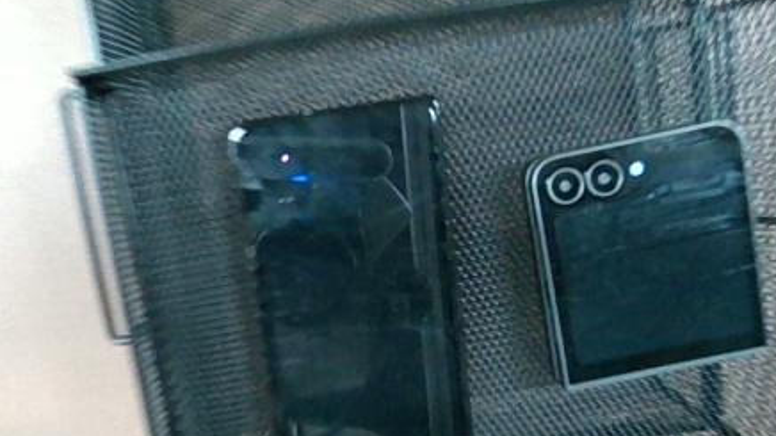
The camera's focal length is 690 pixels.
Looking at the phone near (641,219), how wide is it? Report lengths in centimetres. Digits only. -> 7.3
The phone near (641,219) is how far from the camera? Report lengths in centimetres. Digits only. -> 23.4
